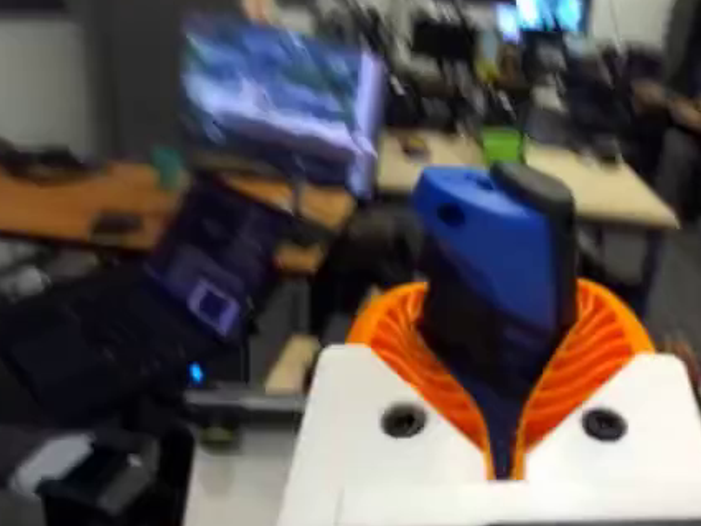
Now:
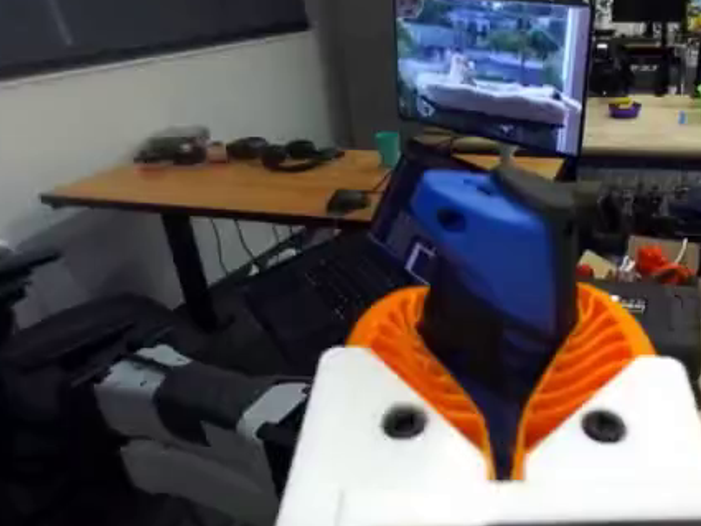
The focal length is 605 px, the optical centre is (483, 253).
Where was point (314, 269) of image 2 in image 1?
[77, 301]
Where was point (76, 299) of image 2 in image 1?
out of view
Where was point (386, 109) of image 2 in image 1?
[164, 124]
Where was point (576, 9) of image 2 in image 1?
[374, 59]
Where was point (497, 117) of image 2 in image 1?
[292, 151]
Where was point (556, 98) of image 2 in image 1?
[352, 137]
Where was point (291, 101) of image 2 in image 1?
[42, 98]
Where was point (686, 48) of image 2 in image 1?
[474, 93]
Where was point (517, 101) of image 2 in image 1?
[314, 137]
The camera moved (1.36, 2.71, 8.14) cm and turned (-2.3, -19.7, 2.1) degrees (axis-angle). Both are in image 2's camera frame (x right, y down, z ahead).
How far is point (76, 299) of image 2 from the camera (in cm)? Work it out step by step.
In image 1: out of view, so can't triangulate
Depth by eye ≈ 216.9 cm
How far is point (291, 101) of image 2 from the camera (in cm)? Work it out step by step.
In image 1: (42, 98)
Lens distortion: small
Corrected for the turn = (42, 98) rotated by (2.3, 19.7, -2.1) degrees = (298, 109)
Shift in y = 109 − 101 = 8 px, too small to triangulate
Depth by eye ≈ 324.0 cm
